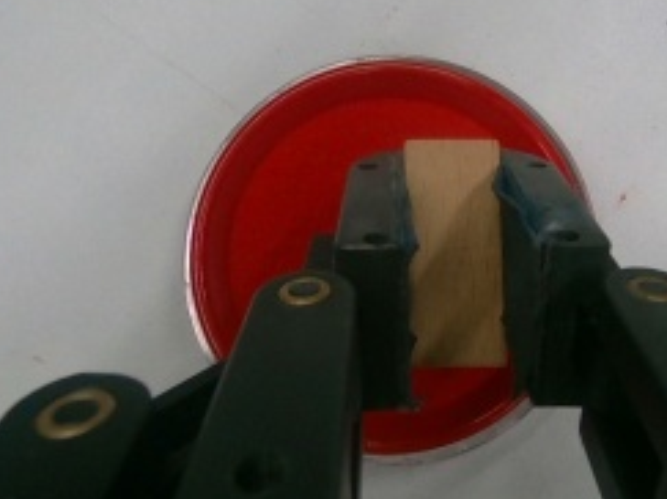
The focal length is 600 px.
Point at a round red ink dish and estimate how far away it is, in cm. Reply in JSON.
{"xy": [347, 113], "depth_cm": 11.9}
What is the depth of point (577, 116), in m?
0.130
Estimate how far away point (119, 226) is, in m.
0.131
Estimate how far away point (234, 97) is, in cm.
13.5
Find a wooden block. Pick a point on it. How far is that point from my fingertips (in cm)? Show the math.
Where the fingertips would meet: pixel (443, 215), depth ≈ 10.8 cm
Wooden block: pixel (454, 270), depth ≈ 10.1 cm
Forward = object depth - fingertip depth = 10.1 - 10.8 = -0.7 cm
Right of the fingertips ≈ 0.1 cm
Down from the fingertips ≈ 0.9 cm
Distance = √(forward² + right² + down²) = √((-0.7)² + 0.1² + 0.9²) = 1.1 cm
